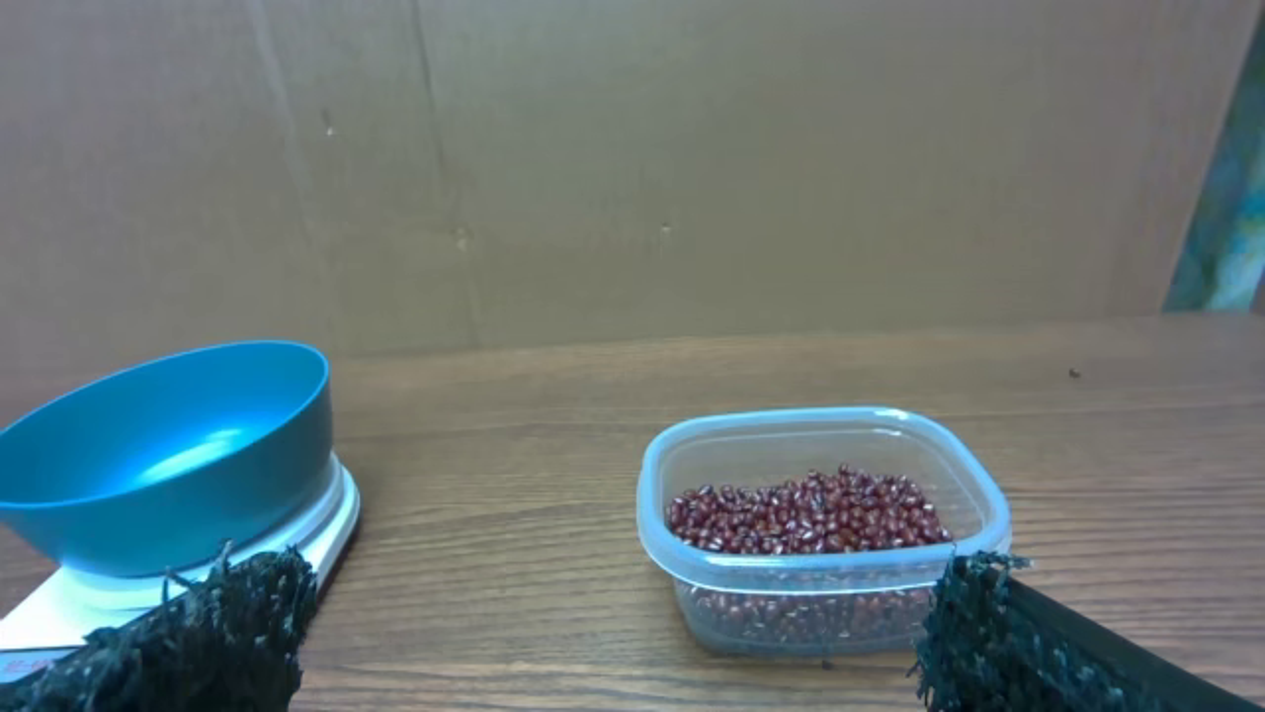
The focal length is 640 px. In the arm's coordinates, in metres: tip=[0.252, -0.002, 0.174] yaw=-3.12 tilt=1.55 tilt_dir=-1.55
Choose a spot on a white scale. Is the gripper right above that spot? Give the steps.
White scale: pixel (82, 602)
Spot straight below the gripper: below the image
Gap right in the image ≈ -0.294 m
Gap up in the image ≈ 0.167 m
Image right, in the arm's axes = (cos(yaw), sin(yaw)) = (cos(-3.12), sin(-3.12)) = (-1.000, -0.022)
Image up, in the arm's axes = (-sin(yaw), cos(yaw)) = (0.022, -1.000)
Move = gap right · image right + gap up · image up = -0.294 · (-1.000, -0.022) + 0.167 · (0.022, -1.000) = (0.298, -0.161) m
New position = tip + move = (0.252, -0.002) + (0.298, -0.161) = (0.550, -0.163) m
Length of the move = √(0.298² + (-0.161)²) = 0.339 m
Lined up (within 0.02 m)? 0.339 ≥ 0.02, so no
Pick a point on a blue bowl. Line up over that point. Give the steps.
Blue bowl: pixel (139, 451)
Spot straight below the gripper: below the image
Gap right in the image ≈ -0.318 m
Gap up in the image ≈ 0.260 m
Image right, in the arm's axes = (cos(yaw), sin(yaw)) = (cos(-3.12), sin(-3.12)) = (-1.000, -0.022)
Image up, in the arm's axes = (-sin(yaw), cos(yaw)) = (0.022, -1.000)
Move = gap right · image right + gap up · image up = -0.318 · (-1.000, -0.022) + 0.260 · (0.022, -1.000) = (0.324, -0.253) m
New position = tip + move = (0.252, -0.002) + (0.324, -0.253) = (0.576, -0.255) m
Length of the move = √(0.324² + (-0.253)²) = 0.411 m
Already lined up (within 0.02 m)? 0.411 ≥ 0.02, so no
